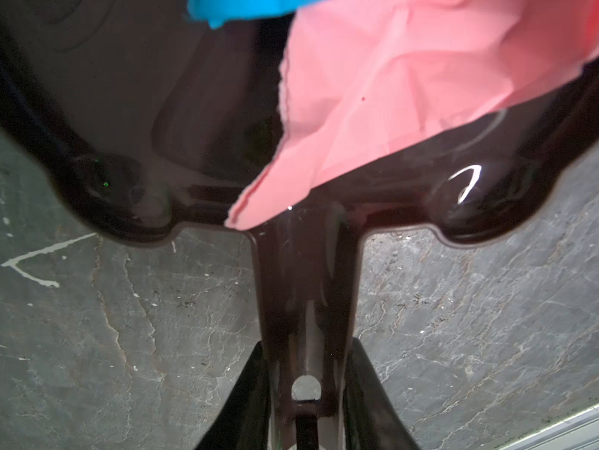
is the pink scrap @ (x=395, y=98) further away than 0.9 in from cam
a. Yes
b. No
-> a
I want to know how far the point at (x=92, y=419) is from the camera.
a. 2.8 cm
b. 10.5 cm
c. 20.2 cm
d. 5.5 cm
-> c
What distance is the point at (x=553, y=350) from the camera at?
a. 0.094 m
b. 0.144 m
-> b
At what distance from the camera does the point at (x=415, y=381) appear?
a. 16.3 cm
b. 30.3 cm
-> a
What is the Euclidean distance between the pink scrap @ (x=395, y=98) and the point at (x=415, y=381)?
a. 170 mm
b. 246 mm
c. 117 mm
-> a
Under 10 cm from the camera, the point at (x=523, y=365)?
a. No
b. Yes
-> a
